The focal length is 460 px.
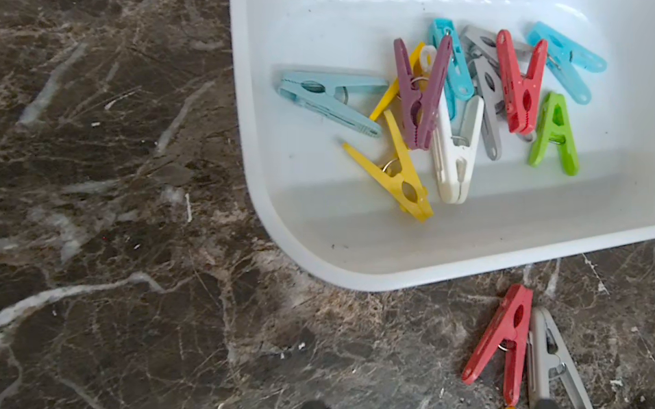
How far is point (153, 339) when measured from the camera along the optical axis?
22.3 cm

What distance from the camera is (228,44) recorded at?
0.805 ft

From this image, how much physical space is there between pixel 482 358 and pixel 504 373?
0.02 meters

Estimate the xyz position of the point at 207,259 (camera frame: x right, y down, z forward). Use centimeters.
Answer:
(-5.1, 2.3, 23.0)

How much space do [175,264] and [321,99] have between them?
97 millimetres

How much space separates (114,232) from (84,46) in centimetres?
8.3

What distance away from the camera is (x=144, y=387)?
0.22m

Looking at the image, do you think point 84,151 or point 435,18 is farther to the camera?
point 435,18

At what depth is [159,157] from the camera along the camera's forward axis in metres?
0.23

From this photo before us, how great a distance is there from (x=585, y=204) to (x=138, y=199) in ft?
0.78

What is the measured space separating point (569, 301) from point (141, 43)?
0.26 metres

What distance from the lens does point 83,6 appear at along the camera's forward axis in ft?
0.79

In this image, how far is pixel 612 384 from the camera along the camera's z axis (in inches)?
9.62

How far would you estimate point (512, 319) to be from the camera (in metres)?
0.23

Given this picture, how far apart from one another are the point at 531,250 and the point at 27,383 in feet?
0.68

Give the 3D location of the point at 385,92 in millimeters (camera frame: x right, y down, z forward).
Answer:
(32, -57, 246)

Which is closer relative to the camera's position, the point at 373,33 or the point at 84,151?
the point at 84,151

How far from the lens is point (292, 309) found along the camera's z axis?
231 millimetres

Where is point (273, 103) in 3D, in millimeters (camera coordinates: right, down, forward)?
(-25, -48, 238)

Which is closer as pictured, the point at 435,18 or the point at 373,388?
the point at 373,388

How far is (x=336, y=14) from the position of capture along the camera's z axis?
25.1 cm
